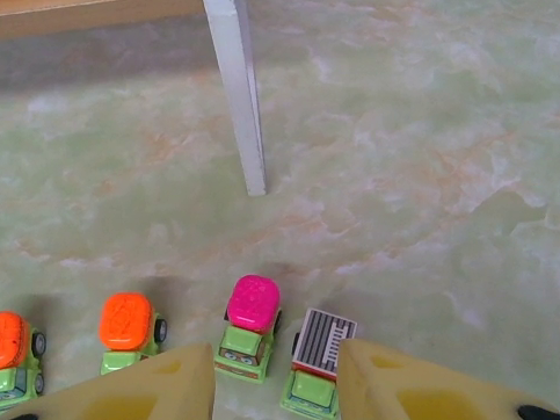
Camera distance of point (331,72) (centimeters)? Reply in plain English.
Measured from the camera, point (331,72) is 35.9 centimeters away.

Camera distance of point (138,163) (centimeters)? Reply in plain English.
Measured from the camera, point (138,163) is 32.6 centimeters away.

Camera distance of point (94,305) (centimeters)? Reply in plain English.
Measured from the camera, point (94,305) is 27.8 centimeters away.

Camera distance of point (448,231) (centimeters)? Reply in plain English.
Measured from the camera, point (448,231) is 29.1 centimeters away.

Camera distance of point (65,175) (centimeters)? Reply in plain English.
Measured from the camera, point (65,175) is 32.3 centimeters away.

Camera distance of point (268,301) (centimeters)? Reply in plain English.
Measured from the camera, point (268,301) is 24.2 centimeters away.

